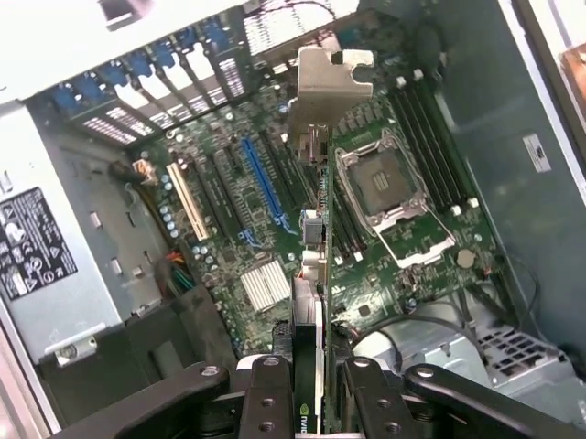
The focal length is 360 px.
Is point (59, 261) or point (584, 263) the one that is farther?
point (584, 263)

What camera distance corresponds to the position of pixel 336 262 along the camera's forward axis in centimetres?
38.4

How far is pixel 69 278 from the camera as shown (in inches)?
9.55

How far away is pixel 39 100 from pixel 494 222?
0.428m

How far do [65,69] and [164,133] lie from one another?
6.01 inches

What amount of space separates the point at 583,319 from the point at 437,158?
0.650 feet

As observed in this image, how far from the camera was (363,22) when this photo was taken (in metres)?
0.376

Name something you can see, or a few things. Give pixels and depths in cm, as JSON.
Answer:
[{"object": "open CPU socket", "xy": [385, 187], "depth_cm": 38.9}]

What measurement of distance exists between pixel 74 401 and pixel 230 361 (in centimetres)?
13.7

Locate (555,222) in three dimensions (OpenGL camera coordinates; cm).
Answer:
(21.6, 0.1, -29.3)

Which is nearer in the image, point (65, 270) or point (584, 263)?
point (65, 270)

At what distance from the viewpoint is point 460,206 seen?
379 millimetres

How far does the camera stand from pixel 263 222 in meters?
0.388

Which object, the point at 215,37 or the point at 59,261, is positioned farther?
the point at 215,37

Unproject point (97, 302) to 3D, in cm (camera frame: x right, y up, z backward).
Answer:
(-13.2, -5.3, -24.3)

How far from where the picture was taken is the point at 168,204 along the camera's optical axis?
1.268ft

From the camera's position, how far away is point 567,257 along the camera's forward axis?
296 mm

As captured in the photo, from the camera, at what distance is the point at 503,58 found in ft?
0.885
